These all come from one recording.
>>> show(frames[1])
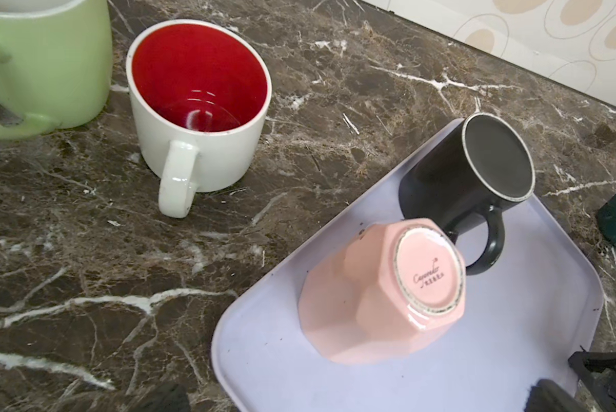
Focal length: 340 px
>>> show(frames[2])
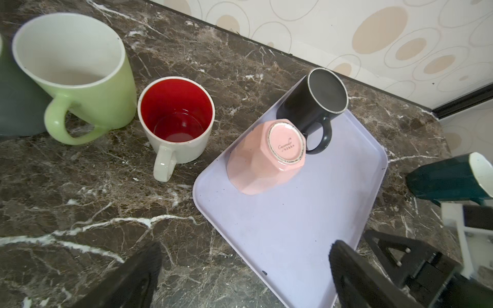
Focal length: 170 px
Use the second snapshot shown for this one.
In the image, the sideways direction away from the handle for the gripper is right.
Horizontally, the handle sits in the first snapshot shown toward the left.
